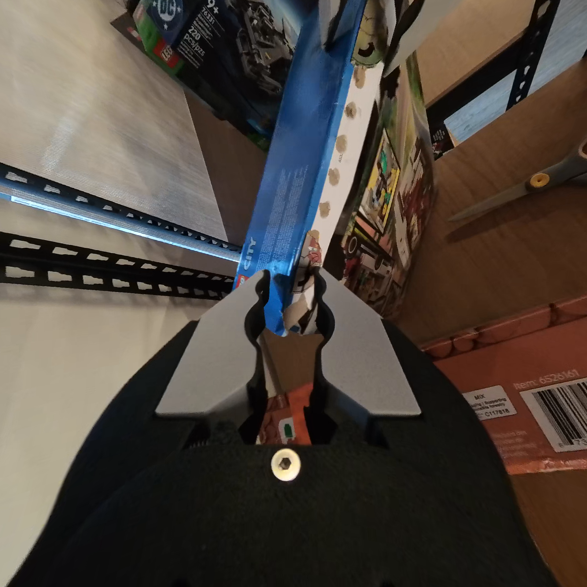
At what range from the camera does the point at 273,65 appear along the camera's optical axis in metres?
0.350

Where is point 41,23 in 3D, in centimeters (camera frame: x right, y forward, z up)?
(-43.9, 43.0, 47.0)

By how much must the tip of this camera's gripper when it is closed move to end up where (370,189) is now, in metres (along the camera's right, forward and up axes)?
(0.052, 0.014, 0.056)

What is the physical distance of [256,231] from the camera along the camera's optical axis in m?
0.179

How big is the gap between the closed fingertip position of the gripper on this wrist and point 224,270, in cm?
41.1

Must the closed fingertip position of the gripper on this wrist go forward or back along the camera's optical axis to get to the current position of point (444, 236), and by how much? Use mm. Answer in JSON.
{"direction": "forward", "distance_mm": 198}

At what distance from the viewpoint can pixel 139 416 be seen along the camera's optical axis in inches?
2.48

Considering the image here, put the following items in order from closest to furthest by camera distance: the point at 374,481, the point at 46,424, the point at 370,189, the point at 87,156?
the point at 374,481
the point at 370,189
the point at 46,424
the point at 87,156

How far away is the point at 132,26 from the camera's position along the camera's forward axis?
394mm

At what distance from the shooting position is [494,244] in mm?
319

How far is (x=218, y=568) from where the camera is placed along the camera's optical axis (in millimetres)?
38

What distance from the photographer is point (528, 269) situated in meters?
0.299

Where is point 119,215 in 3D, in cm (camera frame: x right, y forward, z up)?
(-26.6, 37.7, 12.0)

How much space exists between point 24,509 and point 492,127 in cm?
63.6

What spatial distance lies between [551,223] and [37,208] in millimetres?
619

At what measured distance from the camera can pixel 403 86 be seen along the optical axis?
17.1 centimetres

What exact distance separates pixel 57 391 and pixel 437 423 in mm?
329

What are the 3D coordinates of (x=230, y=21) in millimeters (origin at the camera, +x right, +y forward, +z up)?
(-75, 292, 323)

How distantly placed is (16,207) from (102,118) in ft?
0.878

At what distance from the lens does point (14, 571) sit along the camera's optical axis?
0.592 feet

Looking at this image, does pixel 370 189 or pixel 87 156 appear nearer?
pixel 370 189

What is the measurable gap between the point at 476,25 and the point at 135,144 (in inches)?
23.29

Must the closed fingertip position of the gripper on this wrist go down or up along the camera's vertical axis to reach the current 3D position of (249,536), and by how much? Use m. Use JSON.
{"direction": "down", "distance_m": 0.055}

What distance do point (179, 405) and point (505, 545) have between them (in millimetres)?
72

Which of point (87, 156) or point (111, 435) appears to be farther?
point (87, 156)

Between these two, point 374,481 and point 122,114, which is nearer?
point 374,481

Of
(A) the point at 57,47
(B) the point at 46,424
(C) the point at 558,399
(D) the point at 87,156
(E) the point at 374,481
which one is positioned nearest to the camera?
(E) the point at 374,481
